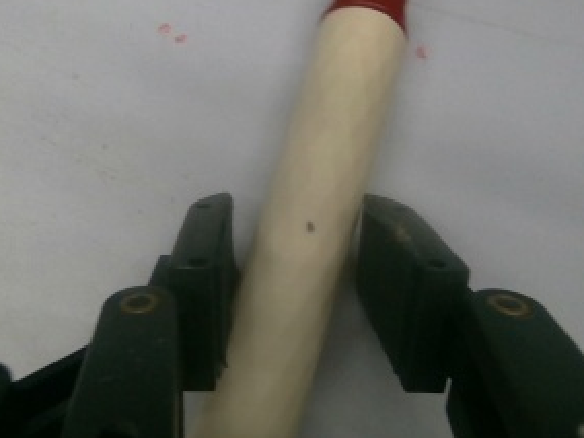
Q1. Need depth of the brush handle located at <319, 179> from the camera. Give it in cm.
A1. About 9.0 centimeters.

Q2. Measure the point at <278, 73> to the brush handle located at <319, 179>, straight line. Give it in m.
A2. Somewhere around 0.054 meters.

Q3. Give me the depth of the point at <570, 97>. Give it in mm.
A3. 136 millimeters.

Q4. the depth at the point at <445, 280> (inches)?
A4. 2.8 inches from the camera.

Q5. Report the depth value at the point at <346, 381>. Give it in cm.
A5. It's 10.7 centimeters away.

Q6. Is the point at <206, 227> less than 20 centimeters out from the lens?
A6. yes

